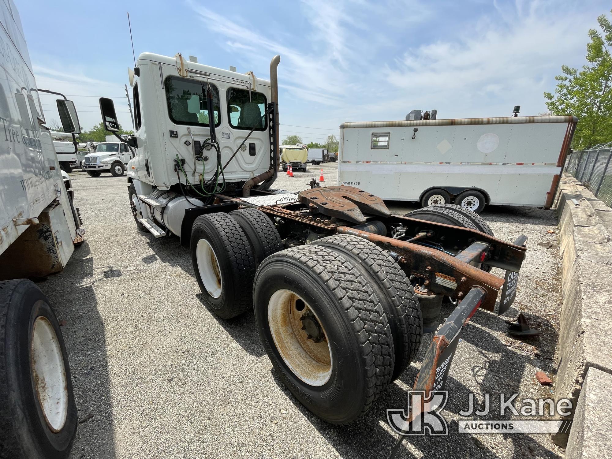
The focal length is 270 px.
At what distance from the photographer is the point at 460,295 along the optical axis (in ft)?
5.93

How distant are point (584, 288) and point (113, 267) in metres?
6.07

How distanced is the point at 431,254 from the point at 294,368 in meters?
1.33

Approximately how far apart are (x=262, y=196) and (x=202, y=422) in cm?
347

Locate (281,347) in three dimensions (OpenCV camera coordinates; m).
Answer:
(-0.19, 0.93, 2.15)

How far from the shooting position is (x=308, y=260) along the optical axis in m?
1.83

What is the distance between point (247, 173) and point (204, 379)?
3.88 metres

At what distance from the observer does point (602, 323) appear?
1836 millimetres

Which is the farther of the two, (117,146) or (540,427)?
(117,146)

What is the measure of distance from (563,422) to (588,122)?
1979 centimetres

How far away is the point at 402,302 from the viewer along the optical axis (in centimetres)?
173

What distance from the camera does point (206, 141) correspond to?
4648mm

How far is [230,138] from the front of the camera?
16.3 ft

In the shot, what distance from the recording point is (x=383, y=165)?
902 cm

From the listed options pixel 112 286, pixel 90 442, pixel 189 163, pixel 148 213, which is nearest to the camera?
pixel 90 442

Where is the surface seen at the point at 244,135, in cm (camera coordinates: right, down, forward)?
(-116, -177, 513)

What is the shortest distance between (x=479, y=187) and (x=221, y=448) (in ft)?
30.1

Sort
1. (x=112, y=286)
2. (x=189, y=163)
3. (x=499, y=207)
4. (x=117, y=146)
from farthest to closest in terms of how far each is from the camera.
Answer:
1. (x=117, y=146)
2. (x=499, y=207)
3. (x=189, y=163)
4. (x=112, y=286)

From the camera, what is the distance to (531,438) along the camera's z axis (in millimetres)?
1785

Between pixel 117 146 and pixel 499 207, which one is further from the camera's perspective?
pixel 117 146

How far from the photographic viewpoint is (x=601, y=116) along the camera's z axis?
46.2 ft

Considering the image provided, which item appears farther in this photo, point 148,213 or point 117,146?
point 117,146

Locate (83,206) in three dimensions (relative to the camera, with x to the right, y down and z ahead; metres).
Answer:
(-7.97, -0.82, 9.75)
